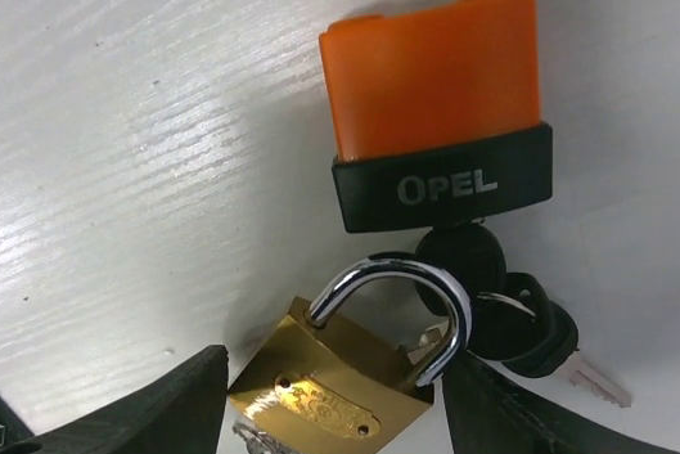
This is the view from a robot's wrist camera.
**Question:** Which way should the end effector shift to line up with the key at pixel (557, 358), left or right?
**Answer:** Right.

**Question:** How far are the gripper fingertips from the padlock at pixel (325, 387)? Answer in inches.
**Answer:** 0.7 in.

